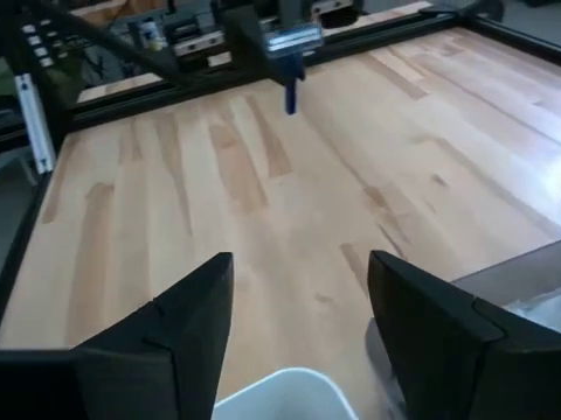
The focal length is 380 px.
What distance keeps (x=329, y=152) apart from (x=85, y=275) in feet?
0.986

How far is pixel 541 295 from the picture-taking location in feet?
0.774

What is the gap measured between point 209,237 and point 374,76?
1.268ft

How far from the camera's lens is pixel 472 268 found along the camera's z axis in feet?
1.015

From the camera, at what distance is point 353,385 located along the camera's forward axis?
256mm

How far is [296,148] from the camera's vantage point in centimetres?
47.9

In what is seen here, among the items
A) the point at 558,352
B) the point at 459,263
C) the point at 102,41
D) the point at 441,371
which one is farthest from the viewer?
the point at 102,41

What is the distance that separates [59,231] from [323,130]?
34.5cm

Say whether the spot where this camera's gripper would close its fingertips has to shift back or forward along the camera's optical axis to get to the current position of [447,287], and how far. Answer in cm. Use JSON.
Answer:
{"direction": "back", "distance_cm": 2.8}

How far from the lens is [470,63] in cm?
57.7

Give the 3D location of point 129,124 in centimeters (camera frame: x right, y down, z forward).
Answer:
(-24.8, -14.1, 61.4)

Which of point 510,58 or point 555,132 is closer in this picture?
point 555,132

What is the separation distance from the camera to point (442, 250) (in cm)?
32.8

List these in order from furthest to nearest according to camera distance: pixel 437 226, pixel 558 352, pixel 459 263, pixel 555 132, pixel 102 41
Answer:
pixel 102 41 > pixel 555 132 > pixel 437 226 > pixel 459 263 > pixel 558 352

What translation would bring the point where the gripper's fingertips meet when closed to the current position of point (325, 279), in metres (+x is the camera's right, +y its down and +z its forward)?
(0.030, 0.041, 0.216)

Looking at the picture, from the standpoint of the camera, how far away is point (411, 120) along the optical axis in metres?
0.485

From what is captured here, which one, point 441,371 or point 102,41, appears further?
point 102,41

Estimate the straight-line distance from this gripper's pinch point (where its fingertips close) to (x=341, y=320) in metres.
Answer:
0.200

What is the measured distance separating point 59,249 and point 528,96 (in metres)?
0.594

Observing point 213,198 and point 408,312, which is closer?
point 408,312

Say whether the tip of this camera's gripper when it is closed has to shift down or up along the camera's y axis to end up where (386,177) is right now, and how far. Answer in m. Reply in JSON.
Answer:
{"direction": "up", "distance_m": 0.053}

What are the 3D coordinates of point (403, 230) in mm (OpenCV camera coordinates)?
(113, 19, 352)

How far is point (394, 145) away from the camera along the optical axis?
17.82 inches

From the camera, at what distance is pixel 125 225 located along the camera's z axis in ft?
1.374

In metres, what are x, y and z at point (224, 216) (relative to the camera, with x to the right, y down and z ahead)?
(-0.059, 0.007, 0.405)

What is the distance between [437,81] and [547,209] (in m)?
0.282

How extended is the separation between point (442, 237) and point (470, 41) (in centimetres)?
46.5
